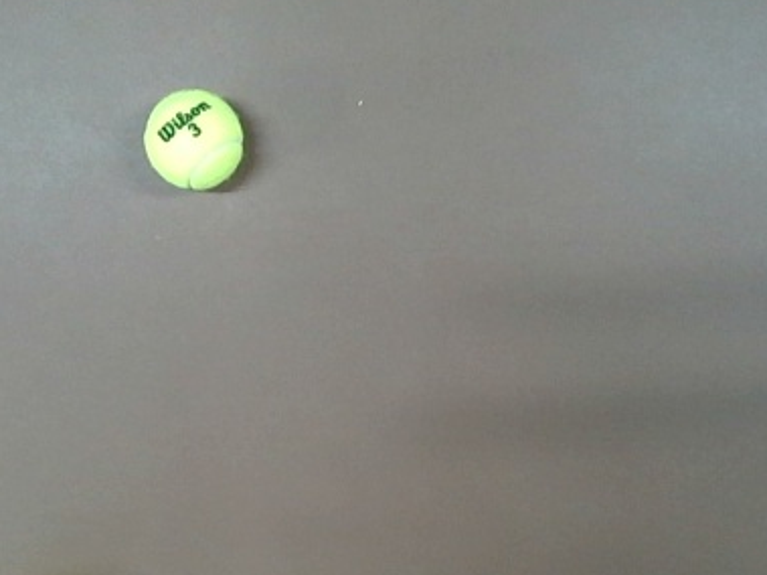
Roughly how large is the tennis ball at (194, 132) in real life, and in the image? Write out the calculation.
Actual size ≈ 6.7 cm
Opposite edges: (194, 90), (194, 189)
Size in pixels = 189 - 90 = 99 px
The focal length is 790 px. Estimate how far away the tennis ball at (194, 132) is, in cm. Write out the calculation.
Depth = focal length * actual size / size in pixels = 790 * 6.7 / 99 = 53.5 cm
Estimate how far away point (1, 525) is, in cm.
65.7
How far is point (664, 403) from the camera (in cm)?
62.6
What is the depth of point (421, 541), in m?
0.654
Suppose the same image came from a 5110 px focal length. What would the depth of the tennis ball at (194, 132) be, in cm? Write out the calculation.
Depth = focal length * actual size / size in pixels = 5110 * 6.7 / 99 = 345.8 cm
